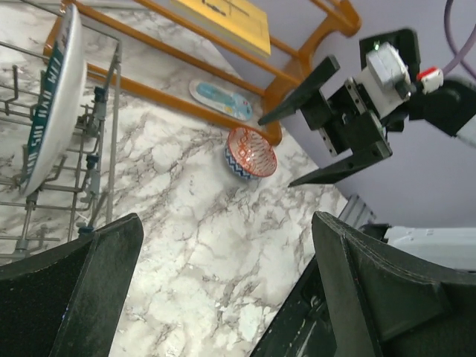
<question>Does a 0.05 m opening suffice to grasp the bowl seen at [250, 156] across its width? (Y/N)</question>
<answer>N</answer>
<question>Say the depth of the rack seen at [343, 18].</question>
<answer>0.549 m, roughly.</answer>
